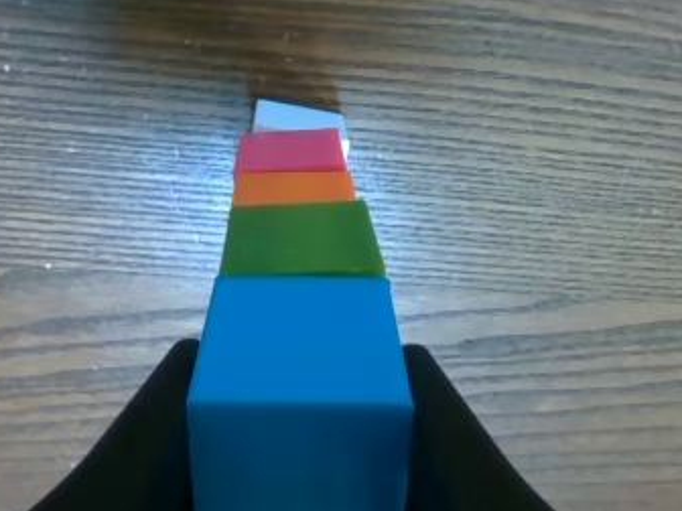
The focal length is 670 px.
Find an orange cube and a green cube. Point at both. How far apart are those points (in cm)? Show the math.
Orange cube: at (264, 189), depth ≈ 13.4 cm
Green cube: at (287, 240), depth ≈ 11.6 cm
Difference in the image plane ≈ 1.0 cm
Depth difference = 13.4 − 11.6 = 1.8 cm
Straight-line distance = √(difference in the image plane² + depth difference²) = √(1.0² + 1.8²) = 2.1 cm
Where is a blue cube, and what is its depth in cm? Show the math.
Location: (301, 406)
Opposite edges: (187, 406), (413, 406)
Size in pixels = 413 − 187 = 226 px
Real size ≈ 2.8 cm
Distance = focal length × real size ÷ size in pixels = 670 × 2.8 ÷ 226 = 8.3 cm
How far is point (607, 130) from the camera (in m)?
0.203
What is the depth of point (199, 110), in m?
0.198
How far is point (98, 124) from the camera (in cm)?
19.9
